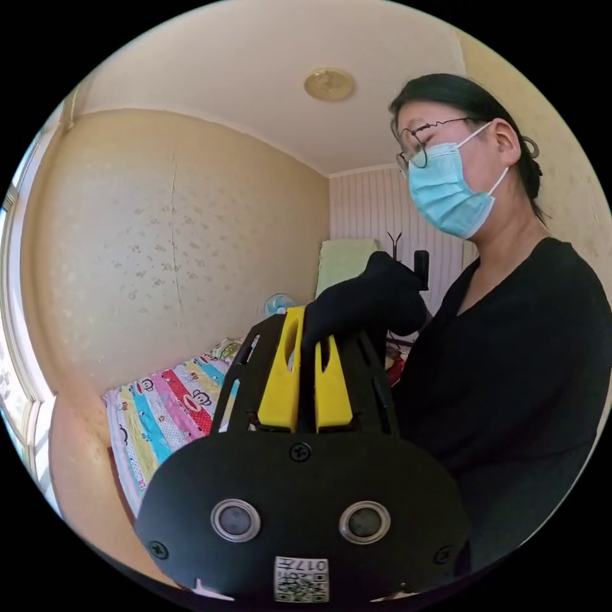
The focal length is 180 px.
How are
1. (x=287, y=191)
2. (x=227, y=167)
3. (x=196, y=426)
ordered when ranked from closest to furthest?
(x=196, y=426)
(x=227, y=167)
(x=287, y=191)

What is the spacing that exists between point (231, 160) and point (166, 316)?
1660mm

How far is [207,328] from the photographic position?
65.25 inches

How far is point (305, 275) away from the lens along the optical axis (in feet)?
8.338

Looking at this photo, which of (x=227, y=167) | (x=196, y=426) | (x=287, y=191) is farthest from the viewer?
(x=287, y=191)

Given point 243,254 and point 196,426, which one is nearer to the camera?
point 196,426

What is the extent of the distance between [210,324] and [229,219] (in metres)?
1.088

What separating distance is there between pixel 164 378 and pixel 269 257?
5.562 ft

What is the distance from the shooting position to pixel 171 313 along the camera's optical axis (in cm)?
135.5

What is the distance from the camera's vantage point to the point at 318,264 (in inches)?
106.54

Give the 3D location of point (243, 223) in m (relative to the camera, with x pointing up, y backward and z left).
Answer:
(0.930, -1.689, 0.711)

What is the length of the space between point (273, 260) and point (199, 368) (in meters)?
1.448

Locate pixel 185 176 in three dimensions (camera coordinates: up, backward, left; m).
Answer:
(1.218, -1.097, 1.124)

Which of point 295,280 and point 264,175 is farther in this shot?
point 295,280

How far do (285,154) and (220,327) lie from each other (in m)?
2.269

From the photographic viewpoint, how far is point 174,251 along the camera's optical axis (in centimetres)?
126.7

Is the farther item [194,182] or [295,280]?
[295,280]

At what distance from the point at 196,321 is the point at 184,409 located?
85.8 cm

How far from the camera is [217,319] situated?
1.723m

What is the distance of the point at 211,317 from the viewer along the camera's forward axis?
167.6cm

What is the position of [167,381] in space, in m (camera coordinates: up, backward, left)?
(-0.611, -1.203, 1.254)

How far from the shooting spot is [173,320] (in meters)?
1.383

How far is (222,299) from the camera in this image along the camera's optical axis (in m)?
1.732
